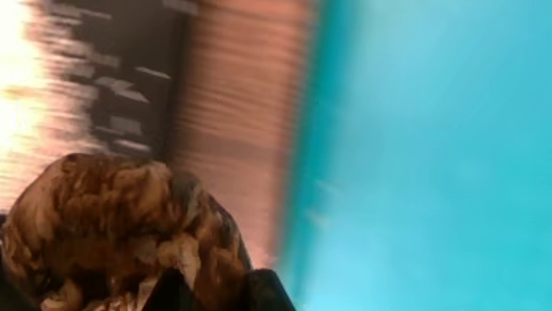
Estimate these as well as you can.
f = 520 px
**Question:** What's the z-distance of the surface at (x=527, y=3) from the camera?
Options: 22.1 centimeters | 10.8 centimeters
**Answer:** 22.1 centimeters

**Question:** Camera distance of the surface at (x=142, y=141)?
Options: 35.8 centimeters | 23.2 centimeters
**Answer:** 23.2 centimeters

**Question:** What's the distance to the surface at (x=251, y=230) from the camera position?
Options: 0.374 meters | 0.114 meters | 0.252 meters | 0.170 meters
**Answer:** 0.252 meters

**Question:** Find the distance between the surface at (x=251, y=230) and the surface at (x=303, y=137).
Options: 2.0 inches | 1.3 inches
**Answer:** 2.0 inches

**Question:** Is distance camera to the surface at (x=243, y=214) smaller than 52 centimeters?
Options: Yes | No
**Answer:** Yes

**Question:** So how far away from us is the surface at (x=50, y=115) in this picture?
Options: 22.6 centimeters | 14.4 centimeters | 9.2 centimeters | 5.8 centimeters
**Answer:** 22.6 centimeters

